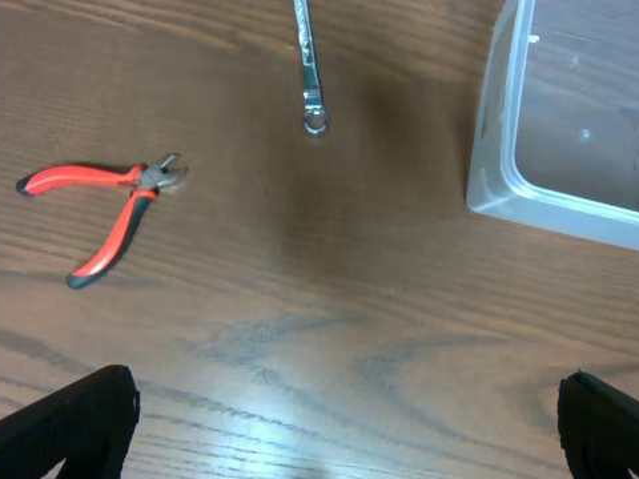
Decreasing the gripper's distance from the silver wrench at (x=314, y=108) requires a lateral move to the left.
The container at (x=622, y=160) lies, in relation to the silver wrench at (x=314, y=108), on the right side of it in the image.
